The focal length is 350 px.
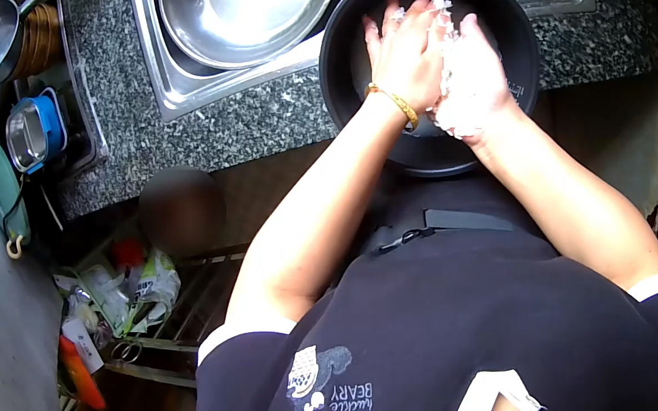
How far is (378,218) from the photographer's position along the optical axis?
0.379 m

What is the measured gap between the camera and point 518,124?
257 millimetres

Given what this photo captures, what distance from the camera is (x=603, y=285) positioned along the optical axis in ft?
0.572

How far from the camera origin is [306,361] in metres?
0.188

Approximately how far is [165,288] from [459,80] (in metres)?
1.220

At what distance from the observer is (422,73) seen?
275 mm

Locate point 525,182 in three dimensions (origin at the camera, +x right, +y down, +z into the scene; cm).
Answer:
(17.0, -1.8, 26.6)

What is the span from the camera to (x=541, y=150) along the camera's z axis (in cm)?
25.0

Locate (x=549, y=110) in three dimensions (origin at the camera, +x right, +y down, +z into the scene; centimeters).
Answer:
(79.2, -34.0, 103.1)

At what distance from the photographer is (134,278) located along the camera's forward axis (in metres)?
1.259

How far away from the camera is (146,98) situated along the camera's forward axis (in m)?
0.523

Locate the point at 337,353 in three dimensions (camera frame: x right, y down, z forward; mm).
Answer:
(2, 82, 178)

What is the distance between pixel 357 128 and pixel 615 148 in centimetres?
77.9

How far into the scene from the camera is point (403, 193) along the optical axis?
38.8 centimetres

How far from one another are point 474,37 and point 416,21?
0.211ft
